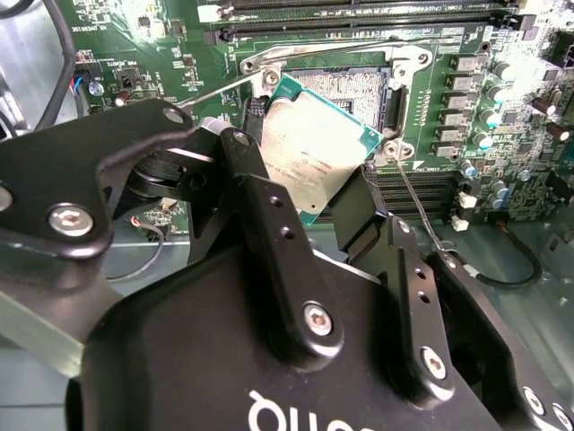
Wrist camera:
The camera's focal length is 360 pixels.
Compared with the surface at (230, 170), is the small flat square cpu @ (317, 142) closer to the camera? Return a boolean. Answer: false
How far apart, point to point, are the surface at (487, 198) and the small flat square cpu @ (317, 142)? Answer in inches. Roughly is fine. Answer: Approximately 6 inches.
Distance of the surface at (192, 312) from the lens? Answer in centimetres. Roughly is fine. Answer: I'd estimate 6 centimetres.
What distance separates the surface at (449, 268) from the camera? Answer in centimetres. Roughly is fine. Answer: I'd say 12 centimetres.
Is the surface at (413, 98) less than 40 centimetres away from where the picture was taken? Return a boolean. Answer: true
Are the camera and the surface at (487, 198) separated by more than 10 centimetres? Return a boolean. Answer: true
